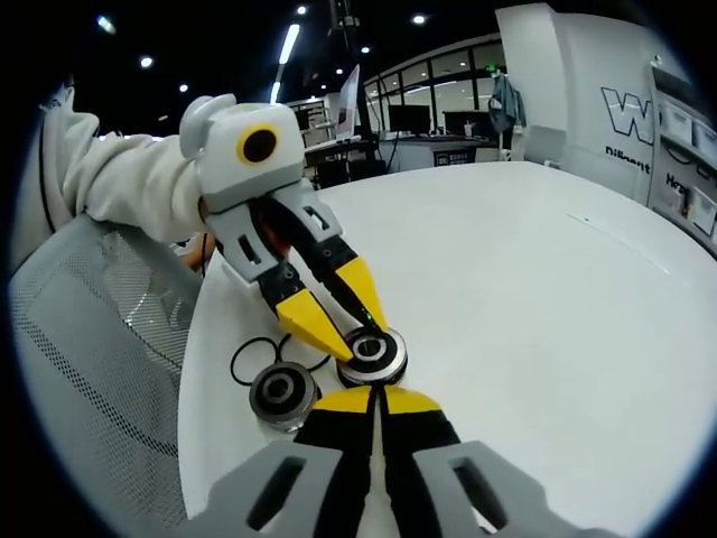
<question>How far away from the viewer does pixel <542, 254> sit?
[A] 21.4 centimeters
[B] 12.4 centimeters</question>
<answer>[A]</answer>
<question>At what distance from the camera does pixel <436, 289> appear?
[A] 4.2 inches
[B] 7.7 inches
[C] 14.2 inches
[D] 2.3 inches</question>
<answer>[B]</answer>
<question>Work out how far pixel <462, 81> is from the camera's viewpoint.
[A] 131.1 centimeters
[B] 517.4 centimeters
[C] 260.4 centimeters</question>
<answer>[C]</answer>
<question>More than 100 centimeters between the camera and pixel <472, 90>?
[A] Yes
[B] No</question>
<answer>[A]</answer>
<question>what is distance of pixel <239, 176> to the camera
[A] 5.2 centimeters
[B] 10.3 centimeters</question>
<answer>[B]</answer>
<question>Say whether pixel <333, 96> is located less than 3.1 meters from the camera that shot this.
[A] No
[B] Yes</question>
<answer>[A]</answer>
